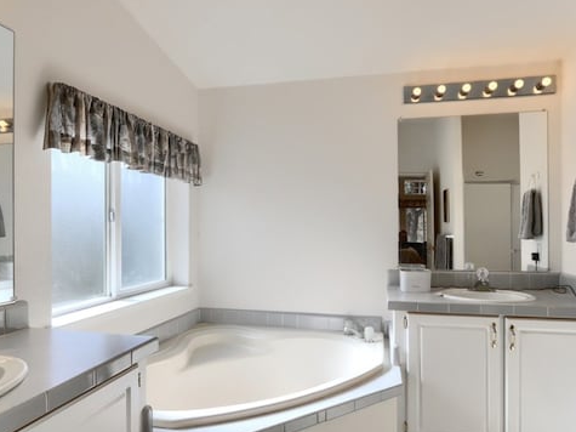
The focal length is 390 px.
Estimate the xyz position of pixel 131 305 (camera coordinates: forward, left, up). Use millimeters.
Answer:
(2330, 931, -535)

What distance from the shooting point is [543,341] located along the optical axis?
1.99 m

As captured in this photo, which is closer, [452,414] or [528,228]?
[452,414]

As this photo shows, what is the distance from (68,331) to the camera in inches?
63.2

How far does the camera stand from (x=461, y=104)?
2683mm

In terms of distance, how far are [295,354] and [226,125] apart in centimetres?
181

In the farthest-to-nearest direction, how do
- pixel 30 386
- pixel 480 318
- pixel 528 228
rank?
pixel 528 228, pixel 480 318, pixel 30 386

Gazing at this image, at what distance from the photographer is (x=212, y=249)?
10.2ft

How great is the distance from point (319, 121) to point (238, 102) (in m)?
0.67

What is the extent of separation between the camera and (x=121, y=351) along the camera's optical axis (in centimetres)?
131

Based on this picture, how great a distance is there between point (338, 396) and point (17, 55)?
81.6 inches

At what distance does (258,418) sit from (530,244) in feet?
7.01

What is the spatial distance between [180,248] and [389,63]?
2.04m

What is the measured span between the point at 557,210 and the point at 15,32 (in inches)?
124

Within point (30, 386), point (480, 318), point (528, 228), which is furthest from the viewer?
point (528, 228)

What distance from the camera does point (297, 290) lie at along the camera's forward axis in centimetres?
292

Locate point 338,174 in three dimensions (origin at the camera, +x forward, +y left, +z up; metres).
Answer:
(2.85, -0.38, 0.31)

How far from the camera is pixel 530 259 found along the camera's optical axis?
8.44 ft

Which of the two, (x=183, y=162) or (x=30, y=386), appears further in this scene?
(x=183, y=162)

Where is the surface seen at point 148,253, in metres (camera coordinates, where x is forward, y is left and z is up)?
(2.84, 1.01, -0.27)

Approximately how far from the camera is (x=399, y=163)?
2764 mm

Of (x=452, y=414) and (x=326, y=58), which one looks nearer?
(x=452, y=414)

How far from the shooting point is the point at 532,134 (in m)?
2.60
